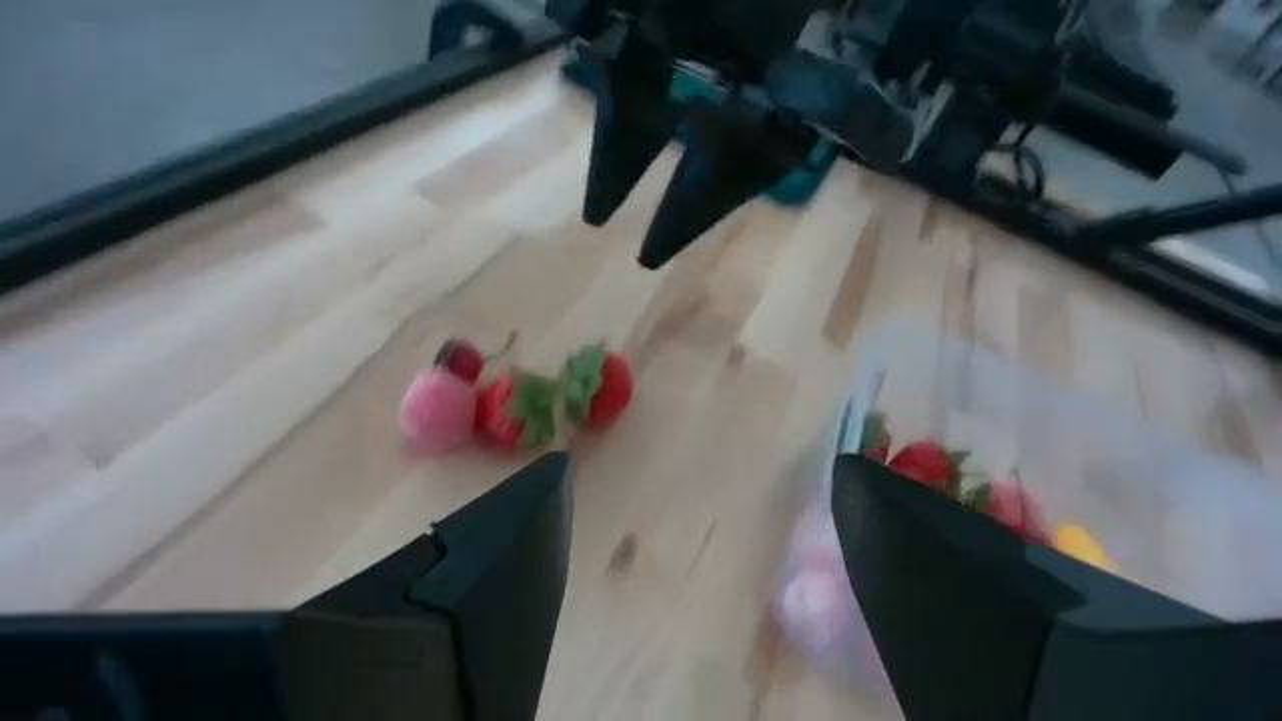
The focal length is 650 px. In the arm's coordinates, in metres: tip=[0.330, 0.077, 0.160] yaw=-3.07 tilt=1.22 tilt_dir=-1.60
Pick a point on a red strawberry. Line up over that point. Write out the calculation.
Red strawberry: pixel (593, 371)
Going straight down, the gripper lands: below the picture
Gap right in the picture ≈ -0.003 m
Gap up in the picture ≈ 0.150 m
Picture right, in the arm's axes = (cos(yaw), sin(yaw)) = (cos(-3.07), sin(-3.07)) = (-0.997, -0.072)
Picture up, in the arm's axes = (-sin(yaw), cos(yaw)) = (0.072, -0.997)
Move = gap right * picture right + gap up * picture up = -0.003 * (-0.997, -0.072) + 0.150 * (0.072, -0.997) = (0.014, -0.149) m
Target = tip + move = (0.330, 0.077) + (0.014, -0.149) = (0.344, -0.072) m
Length of the move = sqrt(0.014^2 + (-0.149)^2) = 0.150 m
Lined up already (within 0.02 m)? 0.150 >= 0.02, so no
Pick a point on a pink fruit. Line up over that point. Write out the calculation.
Pink fruit: pixel (437, 403)
Going straight down, the gripper lands: below the picture
Gap right in the picture ≈ -0.065 m
Gap up in the picture ≈ 0.119 m
Picture right, in the arm's axes = (cos(yaw), sin(yaw)) = (cos(-3.07), sin(-3.07)) = (-0.997, -0.072)
Picture up, in the arm's axes = (-sin(yaw), cos(yaw)) = (0.072, -0.997)
Move = gap right * picture right + gap up * picture up = -0.065 * (-0.997, -0.072) + 0.119 * (0.072, -0.997) = (0.073, -0.114) m
Target = tip + move = (0.330, 0.077) + (0.073, -0.114) = (0.403, -0.037) m
Length of the move = sqrt(0.073^2 + (-0.114)^2) = 0.135 m
Lined up already (within 0.02 m)? 0.135 >= 0.02, so no
